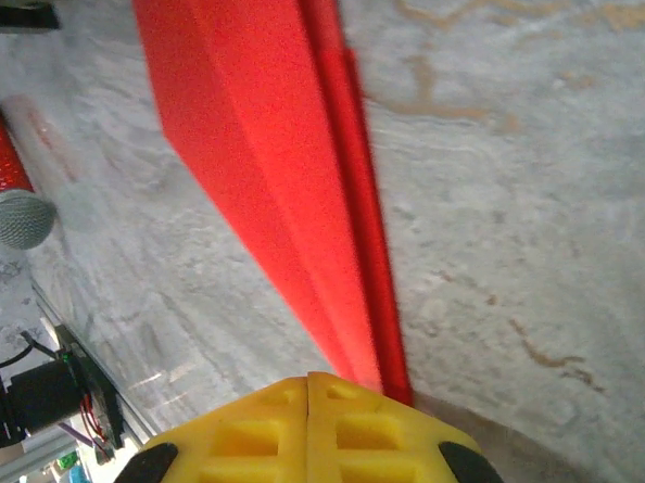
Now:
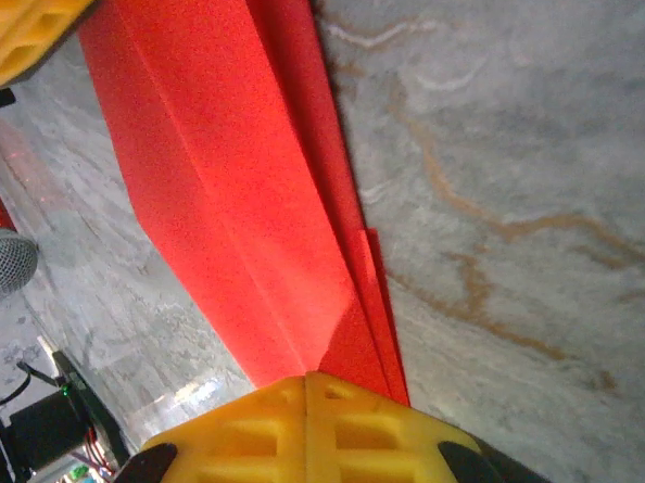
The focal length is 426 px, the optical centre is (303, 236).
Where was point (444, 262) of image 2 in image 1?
[408, 68]
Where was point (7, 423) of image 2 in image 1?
[7, 384]
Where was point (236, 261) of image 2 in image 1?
[247, 135]
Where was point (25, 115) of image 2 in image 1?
[62, 66]
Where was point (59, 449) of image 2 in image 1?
[54, 414]
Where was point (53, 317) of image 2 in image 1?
[60, 286]
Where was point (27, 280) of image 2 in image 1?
[40, 241]
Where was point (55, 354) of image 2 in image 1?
[58, 327]
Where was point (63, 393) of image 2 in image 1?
[63, 360]
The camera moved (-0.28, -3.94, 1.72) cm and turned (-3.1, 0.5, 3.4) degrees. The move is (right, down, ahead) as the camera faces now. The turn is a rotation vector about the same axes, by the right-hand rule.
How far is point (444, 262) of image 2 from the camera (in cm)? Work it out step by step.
Same point in image 1: (408, 68)
Lens distortion: small
Without the rotation = (408, 68) rotated by (3.1, -0.5, -3.4) degrees = (395, 35)
Shift in y = 35 - 262 = -227 px
Pixels from centre = 35 - 236 = -201 px
Depth = (focal length * move down - pixels from centre * move ahead) / shift = (426 * (-3.94) - (-201) * 1.72) / (-227) = (-1678.44 - (-345.72)) / (-227) = -1332.72 / (-227) = 5.9 cm
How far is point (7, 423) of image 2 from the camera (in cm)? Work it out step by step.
Same point in image 1: (7, 384)
Lens distortion: small
Without the rotation = (7, 384) rotated by (3.1, -0.5, -3.4) degrees = (15, 376)
Shift in y = 376 - 423 = -47 px
Pixels from centre = 376 - 236 = 140 px
Depth = (focal length * move down - pixels from centre * move ahead) / shift = (426 * (-3.94) - 140 * 1.72) / (-47) = (-1678.44 - 240.8) / (-47) = -1919.24 / (-47) = 40.8 cm
